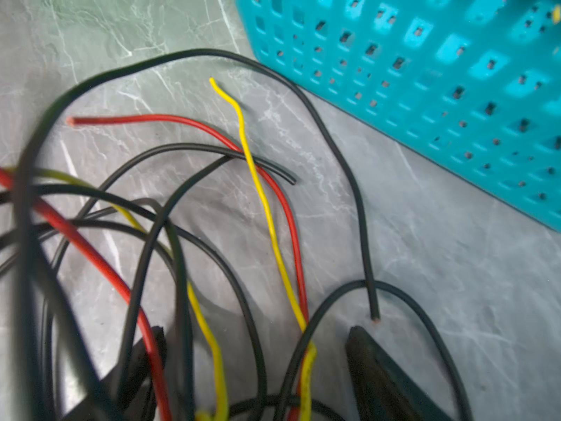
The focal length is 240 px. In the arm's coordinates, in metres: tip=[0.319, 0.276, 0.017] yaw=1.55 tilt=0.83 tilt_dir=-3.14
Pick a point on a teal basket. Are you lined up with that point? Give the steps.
Teal basket: pixel (477, 81)
Spot straight below the gripper: (262, 339)
Offset right in the picture ≈ 0.068 m
Offset up in the picture ≈ 0.075 m
Picture right, in the arm's axes = (cos(yaw), sin(yaw)) = (cos(1.55), sin(1.55)) = (0.021, 1.000)
Picture up, in the arm's axes = (-sin(yaw), cos(yaw)) = (-1.000, 0.021)
Move = offset right × picture right + offset up × picture up = 0.068 × (0.021, 1.000) + 0.075 × (-1.000, 0.021) = (-0.074, 0.070) m
Target = tip + move = (0.319, 0.276) + (-0.074, 0.070) = (0.245, 0.346) m
Distance to move = √((-0.074)² + 0.070²) = 0.102 m
Lined up (within 0.02 m)? 0.102 ≥ 0.02, so no
